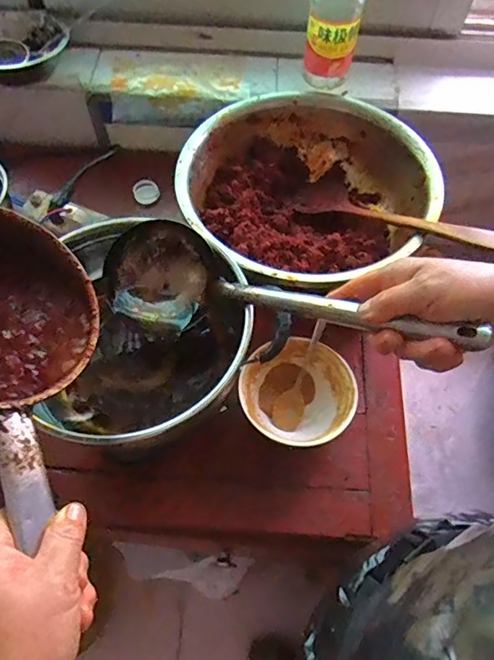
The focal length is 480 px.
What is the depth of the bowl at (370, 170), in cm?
69.1
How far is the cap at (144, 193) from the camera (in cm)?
79.5
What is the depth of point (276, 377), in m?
0.542
